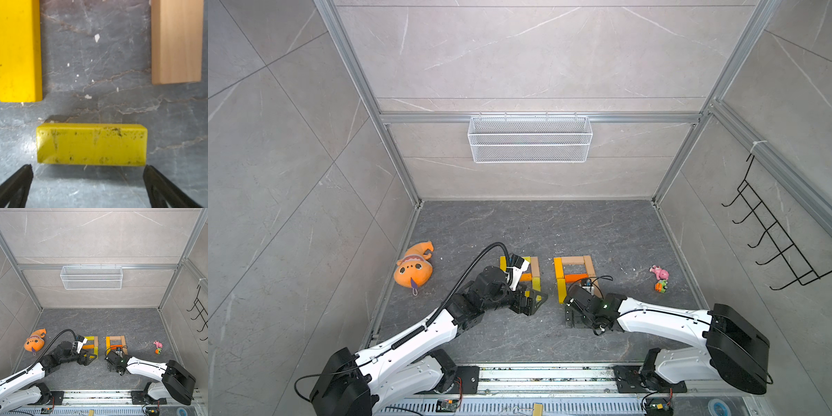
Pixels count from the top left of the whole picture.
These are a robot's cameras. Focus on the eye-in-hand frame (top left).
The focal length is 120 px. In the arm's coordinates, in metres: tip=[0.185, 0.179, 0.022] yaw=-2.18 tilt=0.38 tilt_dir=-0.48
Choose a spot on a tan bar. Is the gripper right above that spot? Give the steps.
Tan bar: pixel (175, 41)
Spot straight below the gripper: (91, 159)
Gap right in the picture: about 0.062 m
Gap up in the picture: about 0.095 m
Picture right, in the arm's axes = (cos(yaw), sin(yaw)) = (cos(-2.18), sin(-2.18)) = (-0.572, -0.820)
Picture up, in the arm's axes = (-sin(yaw), cos(yaw)) = (0.820, -0.572)
Move = gap right * picture right + gap up * picture up = 0.062 * (-0.572, -0.820) + 0.095 * (0.820, -0.572) = (0.042, -0.105) m
New position = tip + move = (0.185, 0.179) + (0.042, -0.105) = (0.227, 0.074) m
Distance to move = sqrt(0.042^2 + (-0.105)^2) = 0.113 m
Lined up (within 0.02 m)? 0.113 >= 0.02, so no
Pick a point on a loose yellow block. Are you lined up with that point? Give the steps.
Loose yellow block: pixel (91, 144)
Spot straight below the gripper: (91, 159)
Gap right in the picture: about 0.000 m
Gap up in the picture: about 0.022 m
Picture right, in the arm's axes = (cos(yaw), sin(yaw)) = (cos(-2.18), sin(-2.18)) = (-0.572, -0.820)
Picture up, in the arm's axes = (-sin(yaw), cos(yaw)) = (0.820, -0.572)
Move = gap right * picture right + gap up * picture up = 0.000 * (-0.572, -0.820) + 0.022 * (0.820, -0.572) = (0.018, -0.013) m
New position = tip + move = (0.185, 0.179) + (0.018, -0.013) = (0.203, 0.166) m
Distance to move = sqrt(0.018^2 + (-0.013)^2) = 0.022 m
Lined up (within 0.02 m)? 0.022 >= 0.02, so no
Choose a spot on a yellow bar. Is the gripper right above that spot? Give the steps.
Yellow bar: pixel (18, 50)
Spot straight below the gripper: (91, 159)
Gap right in the picture: about -0.056 m
Gap up in the picture: about 0.089 m
Picture right, in the arm's axes = (cos(yaw), sin(yaw)) = (cos(-2.18), sin(-2.18)) = (-0.572, -0.820)
Picture up, in the arm's axes = (-sin(yaw), cos(yaw)) = (0.820, -0.572)
Move = gap right * picture right + gap up * picture up = -0.056 * (-0.572, -0.820) + 0.089 * (0.820, -0.572) = (0.105, -0.005) m
New position = tip + move = (0.185, 0.179) + (0.105, -0.005) = (0.290, 0.174) m
Distance to move = sqrt(0.105^2 + (-0.005)^2) = 0.105 m
Lined up (within 0.02 m)? 0.105 >= 0.02, so no
